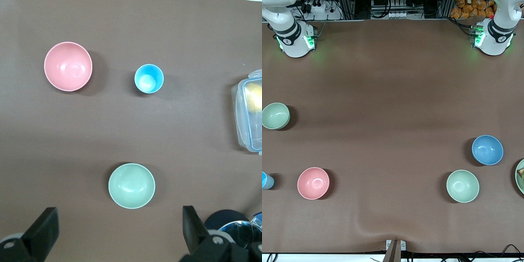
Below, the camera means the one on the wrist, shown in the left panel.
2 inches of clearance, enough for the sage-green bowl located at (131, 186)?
No
